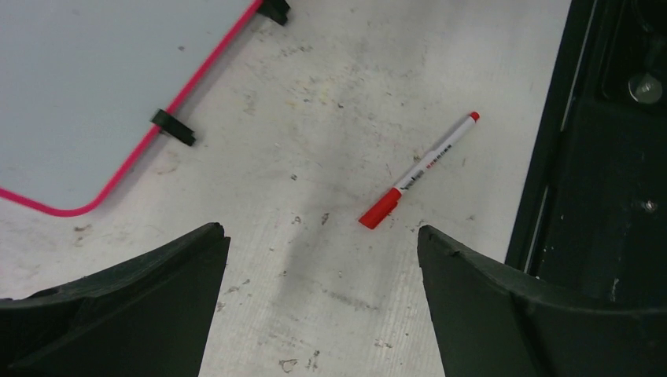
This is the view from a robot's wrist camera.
**Question:** Is the gripper's left side, from the camera's view, the side facing the small red cap at <381, 210>?
**Answer:** No.

**Question:** Does hugging the left side of the frame give less or more clearance from the whiteboard at <103, 59> than hugging the right side?
**Answer:** Less.

**Question:** After turning this image 90 degrees to the right, is the whiteboard at <103, 59> in the top or bottom half?
**Answer:** Top.

